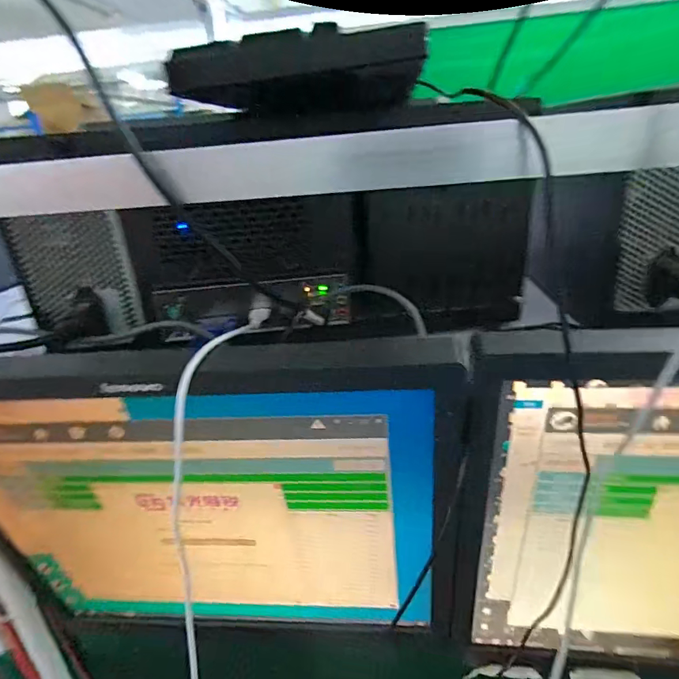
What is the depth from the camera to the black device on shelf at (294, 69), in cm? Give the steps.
Edge pixels: (165, 74), (425, 62)
Actual span across the view ≈ 14.6 cm
Apparent span = √((425 − 165)² + (74 − 62)²) = 260 px
Focal length ≈ 440 px
Depth = focal length × actual span ÷ apparent span = 440 × 14.6 ÷ 260 = 24.7 cm
